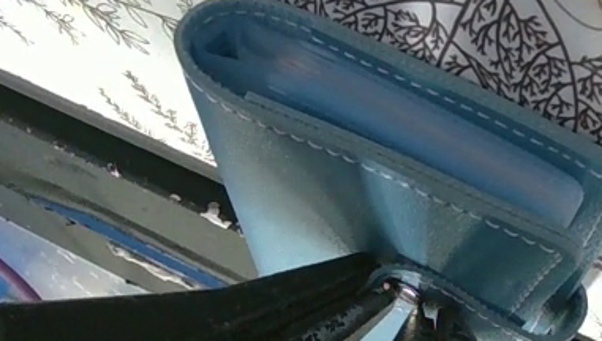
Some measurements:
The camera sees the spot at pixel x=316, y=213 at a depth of 0.13 metres.
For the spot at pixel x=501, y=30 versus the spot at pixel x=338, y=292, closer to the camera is the spot at pixel x=501, y=30.
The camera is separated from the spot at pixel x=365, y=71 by 0.11 metres.
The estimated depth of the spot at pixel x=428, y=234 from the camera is 0.12 metres.
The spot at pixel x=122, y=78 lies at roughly 0.18 metres from the camera.
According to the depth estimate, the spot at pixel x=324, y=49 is 0.12 metres from the camera.
